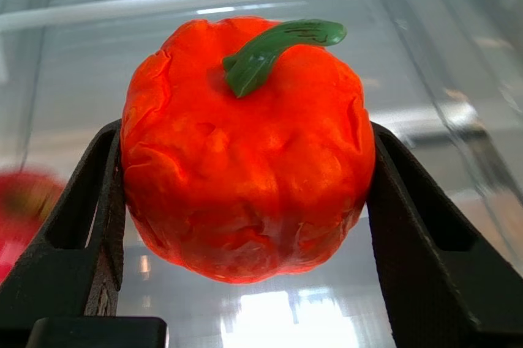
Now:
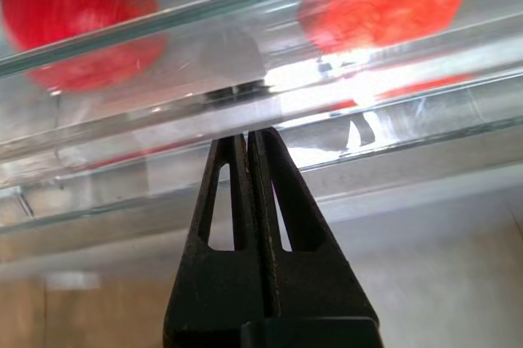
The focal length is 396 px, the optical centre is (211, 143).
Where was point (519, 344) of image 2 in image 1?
out of view
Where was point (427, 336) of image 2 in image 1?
out of view
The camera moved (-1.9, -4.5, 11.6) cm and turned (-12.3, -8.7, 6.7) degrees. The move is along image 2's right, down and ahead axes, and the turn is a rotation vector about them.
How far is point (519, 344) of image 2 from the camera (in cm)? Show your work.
Match in image 1: out of view, so can't triangulate
Estimated depth: about 80.4 cm
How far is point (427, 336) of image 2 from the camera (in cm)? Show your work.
Match in image 1: out of view, so can't triangulate
Estimated depth: about 84.9 cm
